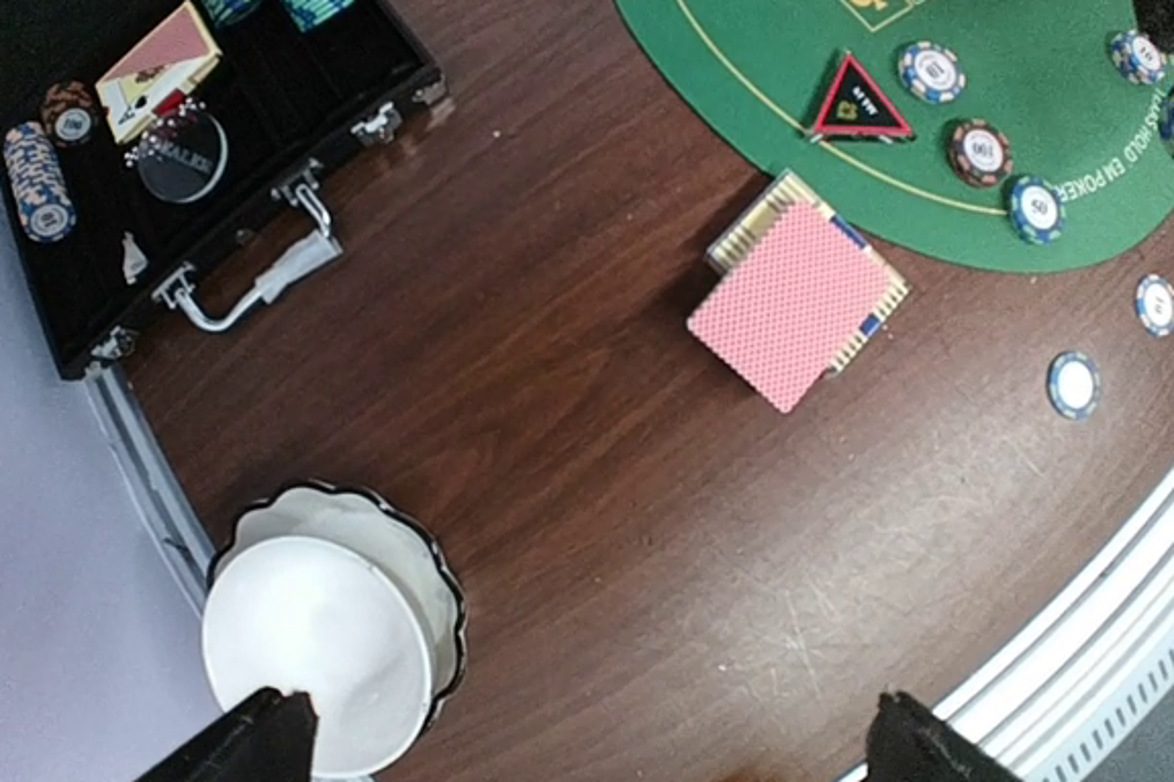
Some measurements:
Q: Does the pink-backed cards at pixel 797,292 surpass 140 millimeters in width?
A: no
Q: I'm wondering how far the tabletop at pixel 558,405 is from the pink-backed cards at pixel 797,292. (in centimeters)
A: approximately 13.3 centimeters
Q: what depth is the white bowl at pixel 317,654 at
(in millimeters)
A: approximately 286 millimeters
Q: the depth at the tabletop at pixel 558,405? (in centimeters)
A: approximately 35.5 centimeters
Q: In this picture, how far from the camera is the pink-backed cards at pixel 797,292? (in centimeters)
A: approximately 31.6 centimeters
